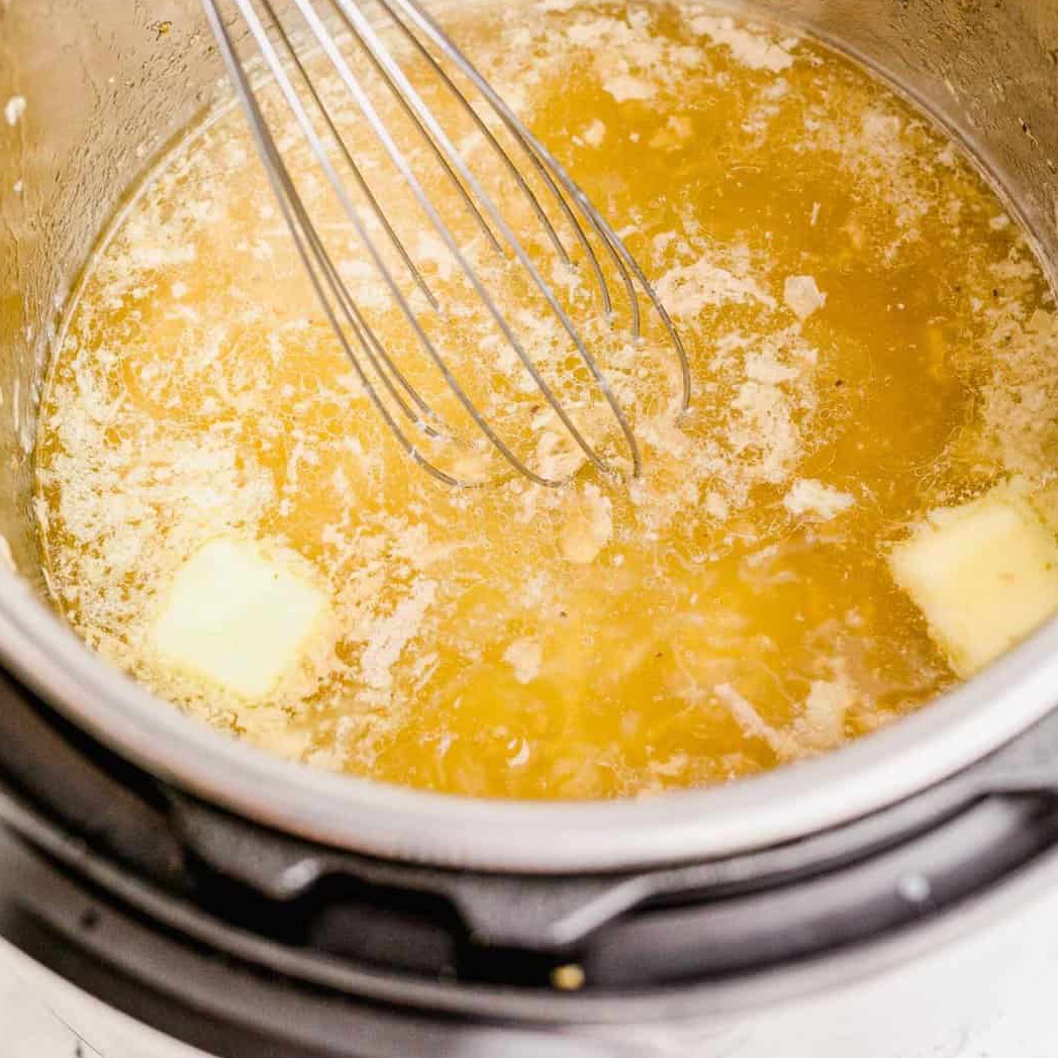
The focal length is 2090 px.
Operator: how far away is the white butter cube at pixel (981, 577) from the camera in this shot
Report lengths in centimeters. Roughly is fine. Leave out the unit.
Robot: 40
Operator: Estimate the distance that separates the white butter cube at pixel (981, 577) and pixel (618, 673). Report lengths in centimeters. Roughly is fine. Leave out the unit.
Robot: 7
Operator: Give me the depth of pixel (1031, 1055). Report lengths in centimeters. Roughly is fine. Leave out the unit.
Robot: 39
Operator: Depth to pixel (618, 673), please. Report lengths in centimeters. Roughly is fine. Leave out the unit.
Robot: 39
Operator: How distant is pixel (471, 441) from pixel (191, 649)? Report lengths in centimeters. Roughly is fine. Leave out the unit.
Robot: 7
